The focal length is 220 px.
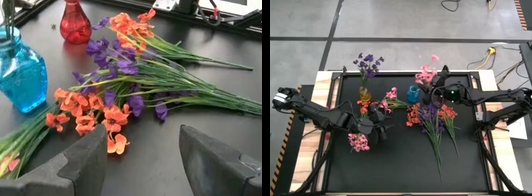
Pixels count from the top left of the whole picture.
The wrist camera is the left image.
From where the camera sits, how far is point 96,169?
80mm

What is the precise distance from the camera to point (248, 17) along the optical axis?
0.515 meters

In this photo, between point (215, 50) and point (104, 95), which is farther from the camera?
point (215, 50)

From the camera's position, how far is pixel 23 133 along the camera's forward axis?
0.984 ft

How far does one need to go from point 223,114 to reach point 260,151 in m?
0.078

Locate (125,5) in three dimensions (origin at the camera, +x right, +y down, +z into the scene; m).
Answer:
(-0.016, -0.253, 0.596)

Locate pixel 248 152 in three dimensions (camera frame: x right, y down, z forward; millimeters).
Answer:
(175, 82, 330)

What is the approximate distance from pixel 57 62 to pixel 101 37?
0.124 metres

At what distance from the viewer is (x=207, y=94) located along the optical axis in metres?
0.375

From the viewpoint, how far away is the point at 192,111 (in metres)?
0.375

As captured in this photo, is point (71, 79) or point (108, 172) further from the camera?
point (71, 79)

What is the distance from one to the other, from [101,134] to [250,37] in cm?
56.2

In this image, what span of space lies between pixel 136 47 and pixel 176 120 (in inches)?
5.60

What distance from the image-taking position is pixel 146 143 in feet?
1.077

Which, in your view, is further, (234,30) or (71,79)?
(234,30)

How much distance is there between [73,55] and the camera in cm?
45.4

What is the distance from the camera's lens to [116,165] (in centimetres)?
30.3
